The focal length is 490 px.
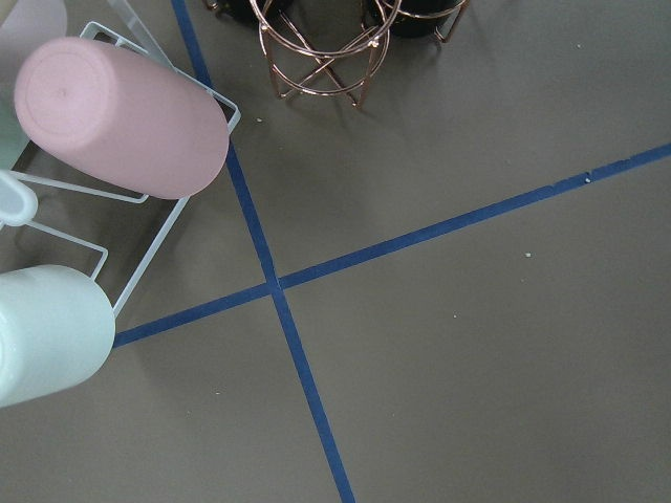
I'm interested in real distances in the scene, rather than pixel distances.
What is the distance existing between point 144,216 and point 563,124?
339 millimetres

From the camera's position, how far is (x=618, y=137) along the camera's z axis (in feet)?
1.29

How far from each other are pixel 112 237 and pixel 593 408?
0.40 m

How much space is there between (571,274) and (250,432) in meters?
0.28

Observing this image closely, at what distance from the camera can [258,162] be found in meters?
0.38

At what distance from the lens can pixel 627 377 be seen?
387 millimetres

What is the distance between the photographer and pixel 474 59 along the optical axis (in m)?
0.39

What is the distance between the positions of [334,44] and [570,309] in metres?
0.28

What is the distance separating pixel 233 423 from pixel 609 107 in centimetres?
39.0

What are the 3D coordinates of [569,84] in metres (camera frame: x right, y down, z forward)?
(0.189, -0.138, 0.393)

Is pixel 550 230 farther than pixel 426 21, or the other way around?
pixel 550 230

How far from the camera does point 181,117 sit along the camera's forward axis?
25.9 cm

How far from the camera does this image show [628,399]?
387 mm

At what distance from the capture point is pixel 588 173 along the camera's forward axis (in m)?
0.39

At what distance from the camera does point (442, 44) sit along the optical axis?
39.0cm

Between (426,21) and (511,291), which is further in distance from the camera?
(511,291)

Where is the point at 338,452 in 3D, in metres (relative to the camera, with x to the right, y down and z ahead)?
(0.002, 0.152, 0.375)

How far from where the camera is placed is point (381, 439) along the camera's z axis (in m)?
0.38

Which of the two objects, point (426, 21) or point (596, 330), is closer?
point (426, 21)

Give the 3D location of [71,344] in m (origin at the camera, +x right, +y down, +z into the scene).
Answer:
(-0.138, 0.047, 0.254)

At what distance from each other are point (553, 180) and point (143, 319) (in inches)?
13.34
